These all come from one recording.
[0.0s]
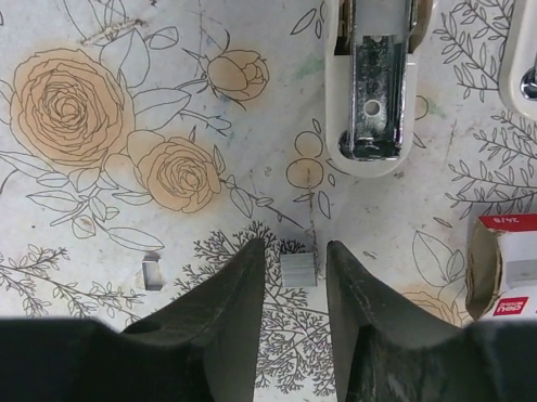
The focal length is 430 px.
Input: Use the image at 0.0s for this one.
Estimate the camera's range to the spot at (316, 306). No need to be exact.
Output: 16 centimeters
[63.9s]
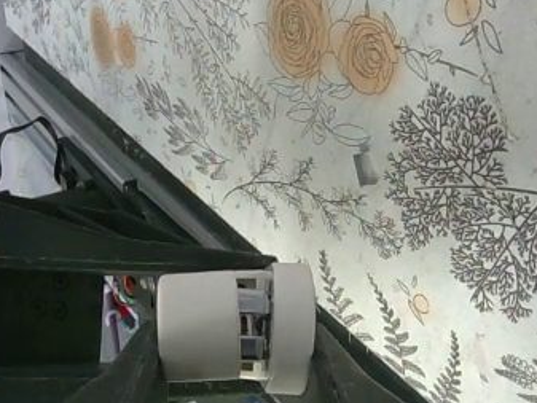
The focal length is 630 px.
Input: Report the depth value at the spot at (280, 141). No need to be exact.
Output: 28 centimeters
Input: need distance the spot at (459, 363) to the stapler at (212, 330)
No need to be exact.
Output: 13 centimeters
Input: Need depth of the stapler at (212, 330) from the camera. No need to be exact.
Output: 12 centimeters
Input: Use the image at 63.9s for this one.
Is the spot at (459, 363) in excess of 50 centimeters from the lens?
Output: No
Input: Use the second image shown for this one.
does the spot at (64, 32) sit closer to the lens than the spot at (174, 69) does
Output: No
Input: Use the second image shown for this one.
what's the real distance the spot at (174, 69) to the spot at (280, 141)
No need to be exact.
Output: 10 centimeters
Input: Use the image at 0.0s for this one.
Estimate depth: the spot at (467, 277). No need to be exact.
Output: 15 centimeters
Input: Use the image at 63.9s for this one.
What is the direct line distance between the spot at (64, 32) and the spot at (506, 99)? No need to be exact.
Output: 39 centimeters
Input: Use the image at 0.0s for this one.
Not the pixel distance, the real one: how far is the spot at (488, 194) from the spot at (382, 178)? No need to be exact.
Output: 4 centimeters
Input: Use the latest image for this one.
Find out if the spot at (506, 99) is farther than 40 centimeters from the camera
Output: No
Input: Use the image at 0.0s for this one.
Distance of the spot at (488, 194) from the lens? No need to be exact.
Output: 14 centimeters
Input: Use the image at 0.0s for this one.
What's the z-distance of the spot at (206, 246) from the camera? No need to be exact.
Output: 16 centimeters
